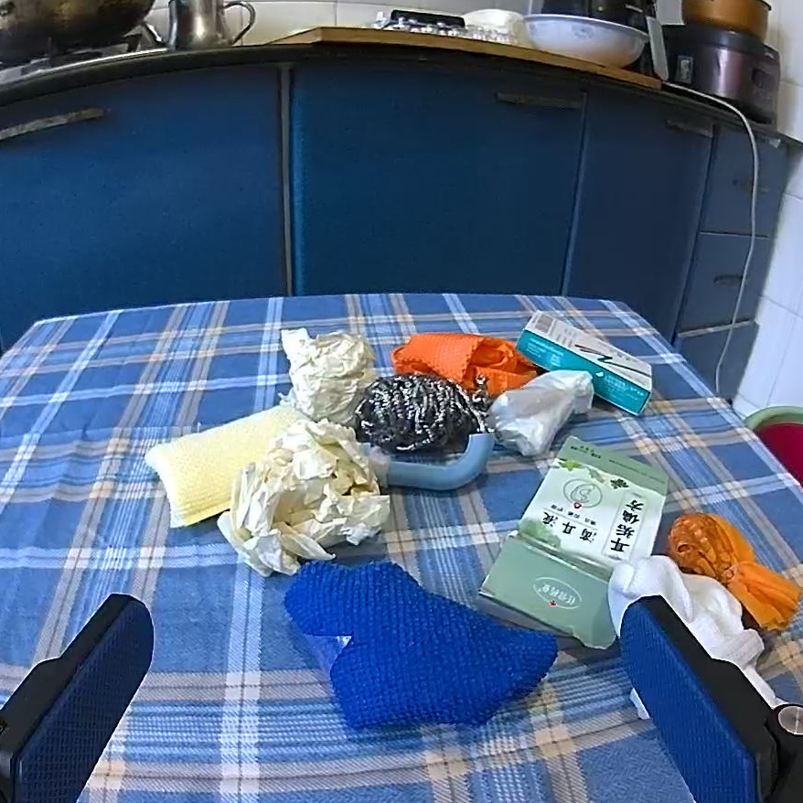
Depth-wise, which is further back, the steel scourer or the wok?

the wok

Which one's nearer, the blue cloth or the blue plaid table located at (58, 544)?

the blue cloth

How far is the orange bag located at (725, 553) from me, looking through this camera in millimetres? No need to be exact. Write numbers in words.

two hundred millimetres

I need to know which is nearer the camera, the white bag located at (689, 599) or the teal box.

the white bag

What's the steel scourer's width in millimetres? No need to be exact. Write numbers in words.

forty-one millimetres

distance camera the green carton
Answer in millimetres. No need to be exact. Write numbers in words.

two hundred seventeen millimetres

